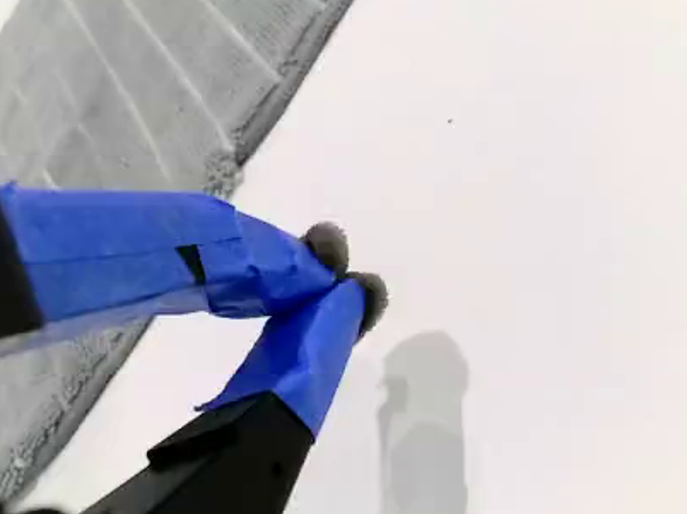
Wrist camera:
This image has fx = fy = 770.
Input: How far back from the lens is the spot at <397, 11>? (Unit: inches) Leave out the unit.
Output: 8.0
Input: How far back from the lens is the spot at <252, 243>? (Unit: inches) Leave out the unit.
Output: 4.4
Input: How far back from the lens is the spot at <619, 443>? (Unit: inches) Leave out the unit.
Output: 5.2
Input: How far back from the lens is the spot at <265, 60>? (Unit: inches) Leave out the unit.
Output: 9.4
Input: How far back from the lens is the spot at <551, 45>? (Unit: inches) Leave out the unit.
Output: 6.5
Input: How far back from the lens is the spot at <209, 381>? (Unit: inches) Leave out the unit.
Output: 8.5
